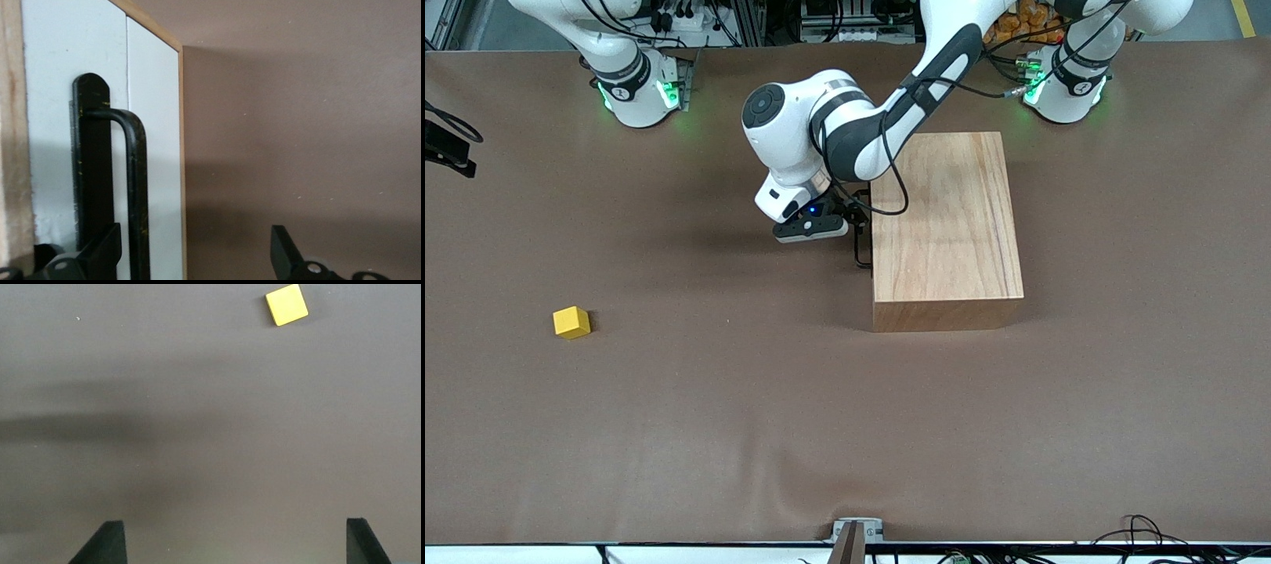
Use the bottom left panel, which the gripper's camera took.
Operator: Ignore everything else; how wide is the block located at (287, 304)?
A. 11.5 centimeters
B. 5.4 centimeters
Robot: B
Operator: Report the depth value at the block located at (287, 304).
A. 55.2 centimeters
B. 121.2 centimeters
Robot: A
